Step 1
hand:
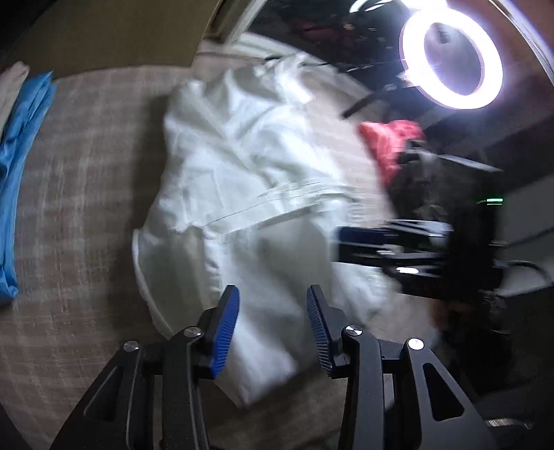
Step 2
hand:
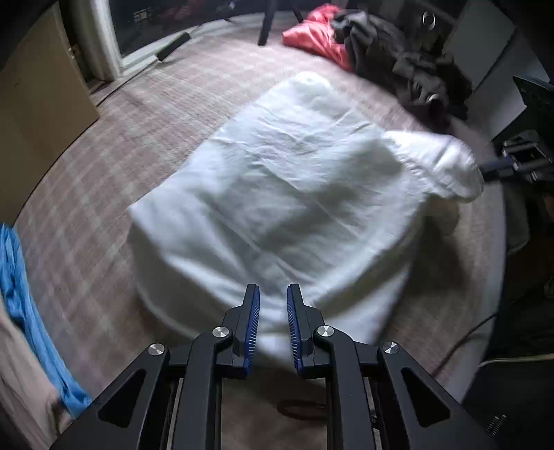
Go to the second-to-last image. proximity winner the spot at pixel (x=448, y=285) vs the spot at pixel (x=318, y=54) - The spot at pixel (x=448, y=285)
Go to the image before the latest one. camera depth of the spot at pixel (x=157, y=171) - 17.0 cm
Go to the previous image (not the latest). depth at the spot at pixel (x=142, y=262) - 12.3 cm
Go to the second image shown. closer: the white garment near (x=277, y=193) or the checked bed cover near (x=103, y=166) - The white garment
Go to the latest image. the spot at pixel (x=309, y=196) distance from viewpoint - 13.9 cm
